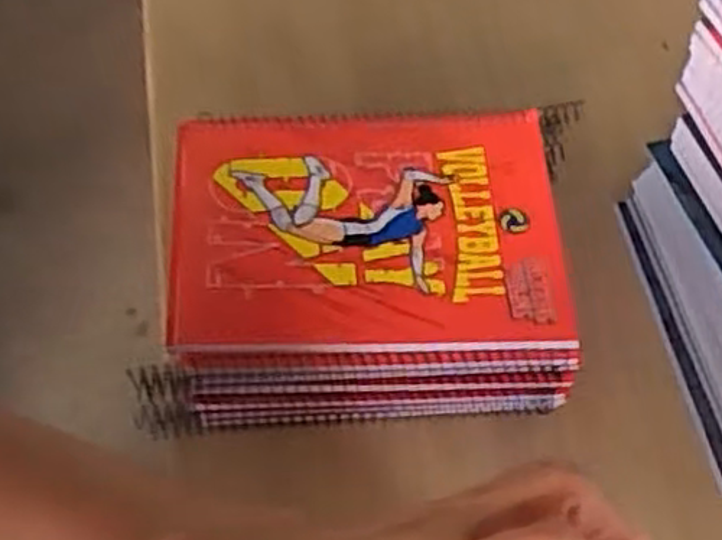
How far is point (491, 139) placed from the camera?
0.542 meters

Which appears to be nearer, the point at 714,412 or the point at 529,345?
the point at 529,345

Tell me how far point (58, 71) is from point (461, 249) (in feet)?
6.278

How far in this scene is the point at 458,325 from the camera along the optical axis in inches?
18.75

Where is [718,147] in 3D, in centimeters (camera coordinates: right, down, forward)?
(17.8, -6.0, 48.6)

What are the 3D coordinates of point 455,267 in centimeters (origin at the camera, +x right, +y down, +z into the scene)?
(4.9, -0.1, 49.7)

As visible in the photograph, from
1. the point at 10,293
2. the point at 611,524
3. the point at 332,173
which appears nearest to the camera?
the point at 611,524

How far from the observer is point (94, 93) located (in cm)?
217.3

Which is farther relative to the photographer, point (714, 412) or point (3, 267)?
point (3, 267)

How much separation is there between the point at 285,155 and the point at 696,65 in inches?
8.59

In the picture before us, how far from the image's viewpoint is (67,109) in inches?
84.74

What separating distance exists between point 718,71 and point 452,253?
0.511 ft

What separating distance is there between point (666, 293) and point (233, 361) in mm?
276

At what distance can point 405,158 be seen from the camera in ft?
1.760

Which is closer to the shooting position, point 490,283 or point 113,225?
point 490,283

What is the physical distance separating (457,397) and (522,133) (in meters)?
0.154

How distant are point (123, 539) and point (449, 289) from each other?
0.208 m

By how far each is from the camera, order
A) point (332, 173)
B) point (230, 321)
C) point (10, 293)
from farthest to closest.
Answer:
point (10, 293) > point (332, 173) > point (230, 321)

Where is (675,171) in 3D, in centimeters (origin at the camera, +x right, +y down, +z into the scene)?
(17.4, -5.5, 54.0)

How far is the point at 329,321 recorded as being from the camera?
47.4 centimetres

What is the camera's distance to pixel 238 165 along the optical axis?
527 mm

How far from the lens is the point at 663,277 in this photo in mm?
586

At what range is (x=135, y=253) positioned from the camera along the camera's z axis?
184.2 centimetres
